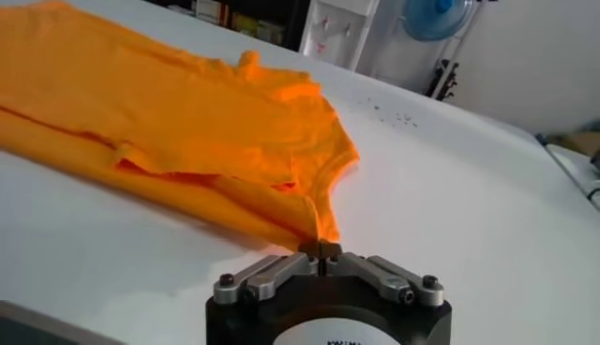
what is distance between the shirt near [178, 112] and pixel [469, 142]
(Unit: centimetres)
Roughly 45.4 cm.
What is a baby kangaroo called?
A joey.
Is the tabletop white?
Yes, it's white.
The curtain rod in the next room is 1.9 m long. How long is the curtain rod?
The curtain rod is 1.9 m long.
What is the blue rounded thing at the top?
It looks like a large water bottle or jug.
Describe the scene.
A gripper with grey metal fingers is at the edge of a folded orange garment lying on a white table. Behind the table are a pale wall, some dark shelving and a blue, rounded container. Some small dark specks are scattered on the tabletop.
